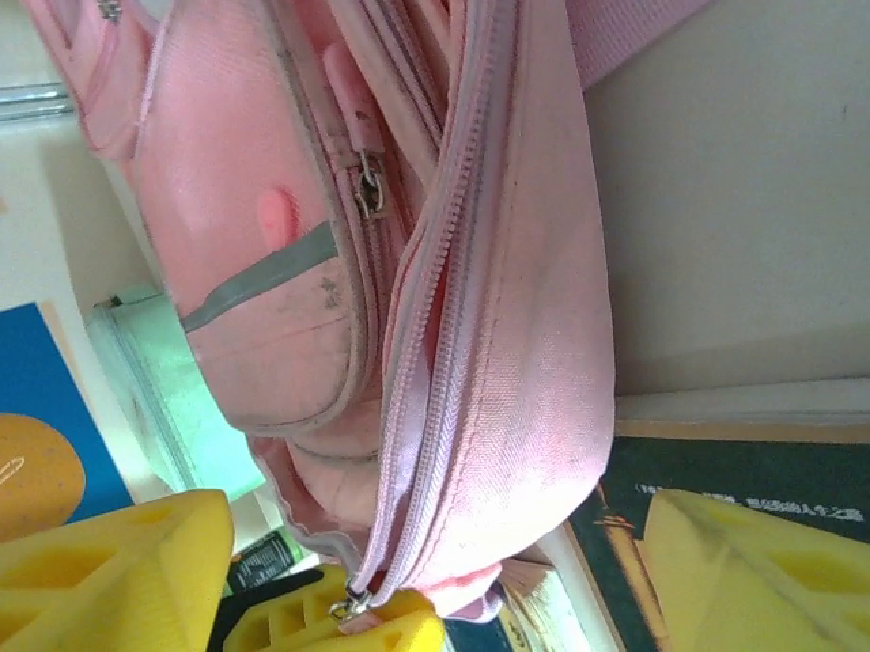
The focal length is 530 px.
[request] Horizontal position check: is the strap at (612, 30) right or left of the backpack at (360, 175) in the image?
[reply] right
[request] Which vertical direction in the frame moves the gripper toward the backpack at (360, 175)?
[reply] up
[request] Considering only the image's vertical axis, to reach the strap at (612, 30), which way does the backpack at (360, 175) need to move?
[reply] up
